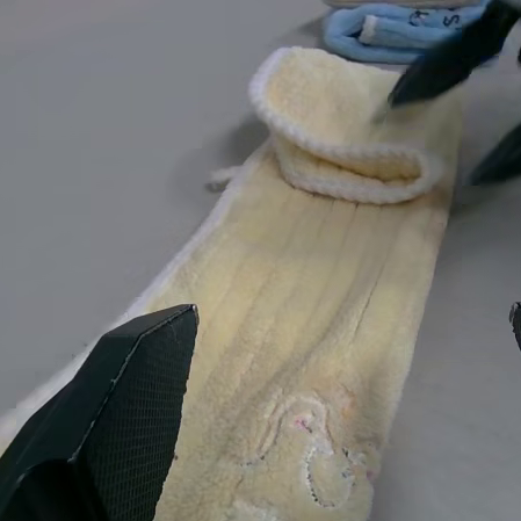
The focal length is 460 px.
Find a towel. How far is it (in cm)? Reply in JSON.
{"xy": [325, 338], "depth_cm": 17.7}
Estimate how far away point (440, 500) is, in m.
0.140
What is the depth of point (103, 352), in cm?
7.2
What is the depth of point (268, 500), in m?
0.128
